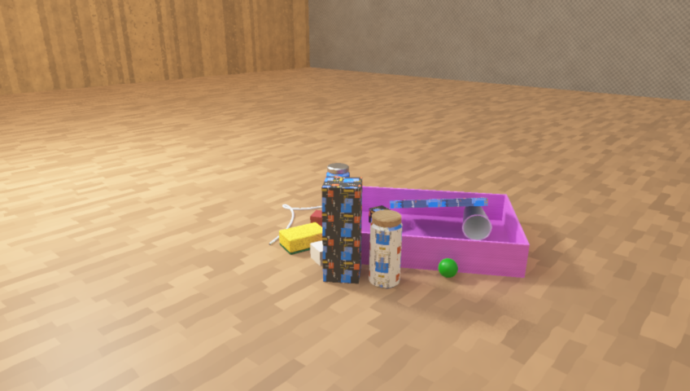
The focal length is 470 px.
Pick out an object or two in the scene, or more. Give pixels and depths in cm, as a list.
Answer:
- ball (447, 268): 94.8 cm
- cup (476, 223): 119.3 cm
- box (342, 229): 90.7 cm
- jar (385, 248): 89.2 cm

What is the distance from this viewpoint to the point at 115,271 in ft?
3.244

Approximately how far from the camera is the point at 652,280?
0.961 metres

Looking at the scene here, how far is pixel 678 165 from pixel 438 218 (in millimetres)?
1107

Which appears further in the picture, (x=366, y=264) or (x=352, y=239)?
(x=366, y=264)

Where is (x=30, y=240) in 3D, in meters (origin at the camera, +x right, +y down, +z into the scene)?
(-0.754, 0.108, 1.127)

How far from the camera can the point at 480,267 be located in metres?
0.978

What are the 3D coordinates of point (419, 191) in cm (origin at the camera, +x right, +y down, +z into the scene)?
(19.8, -1.0, 125.4)

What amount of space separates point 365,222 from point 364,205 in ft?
0.260

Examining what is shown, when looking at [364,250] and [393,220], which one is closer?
[393,220]

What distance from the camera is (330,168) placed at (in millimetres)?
1187

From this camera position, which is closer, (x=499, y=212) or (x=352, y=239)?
(x=352, y=239)

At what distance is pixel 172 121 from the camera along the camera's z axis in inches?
97.52

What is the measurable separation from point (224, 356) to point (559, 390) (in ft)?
1.645

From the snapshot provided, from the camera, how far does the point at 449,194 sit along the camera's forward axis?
1.242m

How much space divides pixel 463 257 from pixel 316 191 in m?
0.604

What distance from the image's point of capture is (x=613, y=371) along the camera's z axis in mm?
711

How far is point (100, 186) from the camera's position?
4.908 ft
